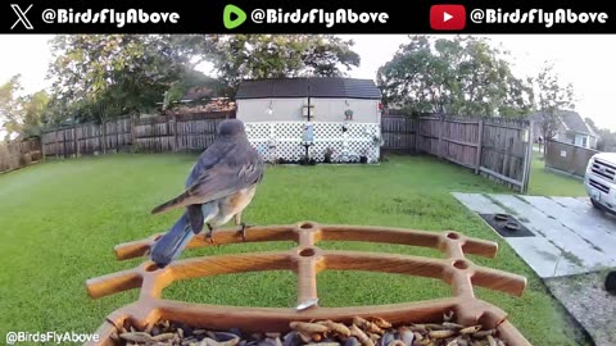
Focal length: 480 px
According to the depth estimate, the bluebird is 18 inches from the camera.
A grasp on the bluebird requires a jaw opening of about 3 inches.
